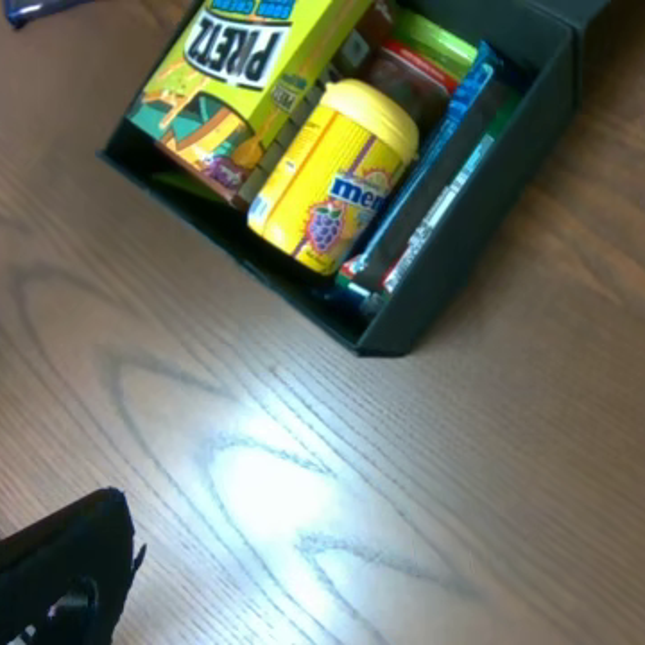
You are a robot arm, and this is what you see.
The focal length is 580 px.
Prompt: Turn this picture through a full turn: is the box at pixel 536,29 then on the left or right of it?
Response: Right.

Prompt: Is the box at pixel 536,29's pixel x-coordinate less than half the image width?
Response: No.

